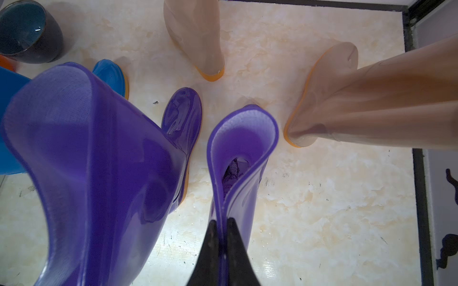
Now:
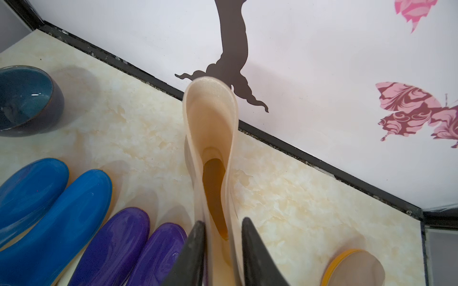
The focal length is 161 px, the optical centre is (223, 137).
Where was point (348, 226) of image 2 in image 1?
[327, 39]
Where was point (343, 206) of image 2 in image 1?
[321, 25]
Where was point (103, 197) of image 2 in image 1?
[118, 76]
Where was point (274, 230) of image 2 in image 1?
[260, 63]
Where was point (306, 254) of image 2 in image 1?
[291, 71]
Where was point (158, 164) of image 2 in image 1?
[151, 49]
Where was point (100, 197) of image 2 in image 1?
[115, 76]
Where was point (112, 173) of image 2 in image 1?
[119, 67]
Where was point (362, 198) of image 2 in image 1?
[340, 13]
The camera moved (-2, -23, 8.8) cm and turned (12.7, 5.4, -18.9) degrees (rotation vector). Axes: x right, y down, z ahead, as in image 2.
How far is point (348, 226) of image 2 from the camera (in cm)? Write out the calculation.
Same point in image 1: (327, 39)
Lens distortion: small, but non-square pixels can throw off triangulation
Depth by eye ≈ 36.1 cm
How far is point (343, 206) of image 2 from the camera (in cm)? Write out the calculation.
Same point in image 1: (321, 25)
Lens distortion: small, but non-square pixels can throw off triangulation
Depth by eye ≈ 37.6 cm
